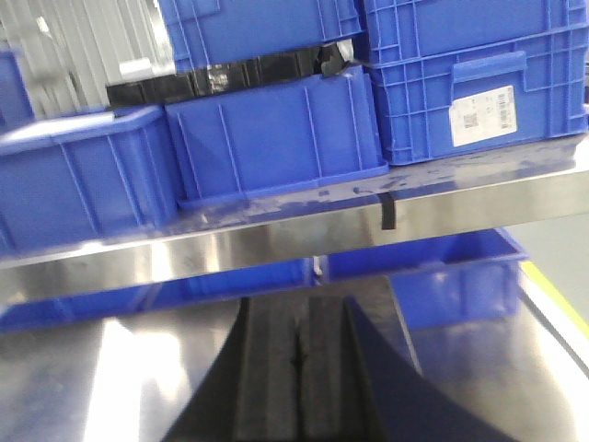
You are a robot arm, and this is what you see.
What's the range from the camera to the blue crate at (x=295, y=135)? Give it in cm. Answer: 72.0 centimetres
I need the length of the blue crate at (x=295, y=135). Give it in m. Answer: 0.330 metres
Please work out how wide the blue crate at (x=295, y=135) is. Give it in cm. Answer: 16.8 centimetres
